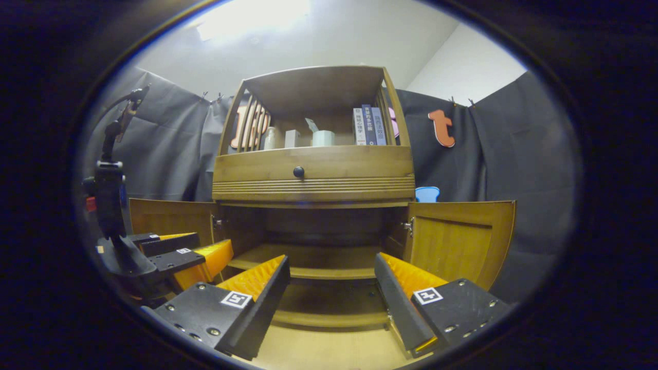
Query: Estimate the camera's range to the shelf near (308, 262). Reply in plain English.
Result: The shelf near (308, 262) appears at a camera distance of 47.3 cm.
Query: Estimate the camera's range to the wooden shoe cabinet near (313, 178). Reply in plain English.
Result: The wooden shoe cabinet near (313, 178) appears at a camera distance of 37.3 cm.
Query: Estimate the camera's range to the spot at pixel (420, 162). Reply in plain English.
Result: The spot at pixel (420, 162) appears at a camera distance of 82.6 cm.
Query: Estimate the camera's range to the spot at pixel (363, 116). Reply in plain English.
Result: The spot at pixel (363, 116) appears at a camera distance of 65.0 cm.
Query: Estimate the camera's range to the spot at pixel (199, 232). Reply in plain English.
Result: The spot at pixel (199, 232) appears at a camera distance of 30.6 cm.
